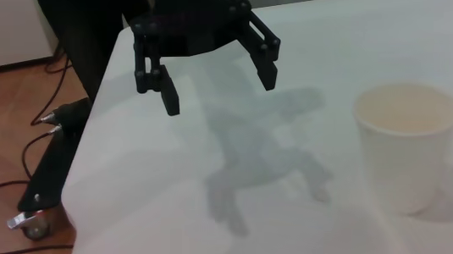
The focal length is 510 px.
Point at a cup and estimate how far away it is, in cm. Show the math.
Position in the image: (407, 121)
Edges: (380, 203), (414, 84)
Span in the image = sqrt((414 - 380)**2 + (203 - 84)**2) = 124 px
Actual span ~ 9.6 cm
Depth = focal length * actual span / span in the image = 510 * 9.6 / 124 = 39.5 cm
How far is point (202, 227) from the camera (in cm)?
40.3
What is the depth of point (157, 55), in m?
0.40
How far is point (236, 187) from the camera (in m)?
0.44
